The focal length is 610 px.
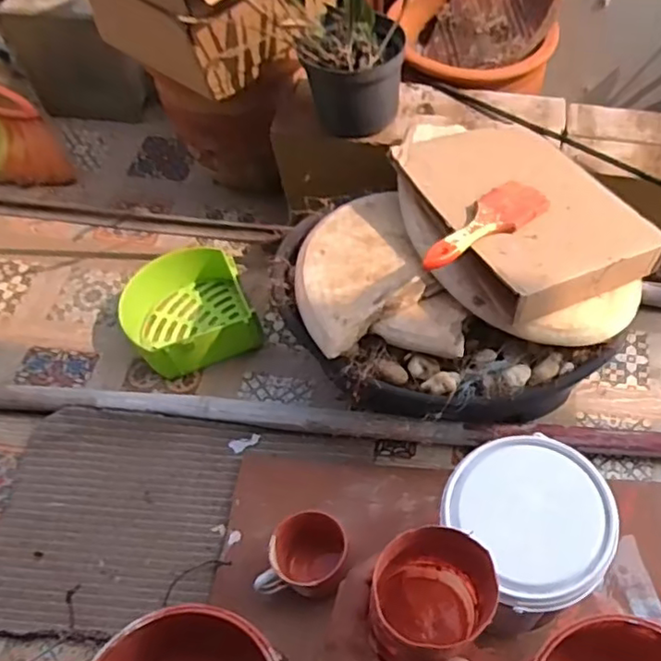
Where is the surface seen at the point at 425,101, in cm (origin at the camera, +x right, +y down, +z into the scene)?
(15.8, -33.6, 98.6)

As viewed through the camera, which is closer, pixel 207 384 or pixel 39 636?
pixel 39 636

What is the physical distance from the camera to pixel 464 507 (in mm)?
578

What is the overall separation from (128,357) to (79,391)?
4.10 inches

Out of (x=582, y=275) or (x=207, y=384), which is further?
(x=207, y=384)

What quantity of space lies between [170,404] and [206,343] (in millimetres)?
100

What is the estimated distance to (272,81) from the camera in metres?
1.010

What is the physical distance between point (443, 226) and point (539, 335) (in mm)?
177

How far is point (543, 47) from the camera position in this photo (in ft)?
3.324

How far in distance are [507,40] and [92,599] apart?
1.031 meters

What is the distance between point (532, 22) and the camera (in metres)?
1.042

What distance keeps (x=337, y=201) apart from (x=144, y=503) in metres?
0.493

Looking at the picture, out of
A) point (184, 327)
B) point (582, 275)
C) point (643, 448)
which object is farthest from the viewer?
point (184, 327)

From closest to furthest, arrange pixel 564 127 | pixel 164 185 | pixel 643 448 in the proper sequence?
pixel 643 448, pixel 564 127, pixel 164 185

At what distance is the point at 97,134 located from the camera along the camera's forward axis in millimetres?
1354

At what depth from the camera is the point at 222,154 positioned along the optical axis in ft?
3.534

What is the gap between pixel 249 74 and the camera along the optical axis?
98.2 cm

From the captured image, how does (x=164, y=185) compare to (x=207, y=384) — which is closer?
(x=207, y=384)

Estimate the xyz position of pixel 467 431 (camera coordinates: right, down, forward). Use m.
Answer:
(0.195, 0.143, 0.818)

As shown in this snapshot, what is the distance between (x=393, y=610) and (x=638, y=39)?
1068mm

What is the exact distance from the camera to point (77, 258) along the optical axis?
1.160m

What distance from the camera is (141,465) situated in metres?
0.881

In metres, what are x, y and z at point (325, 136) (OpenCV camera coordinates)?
(0.009, -0.271, 0.970)
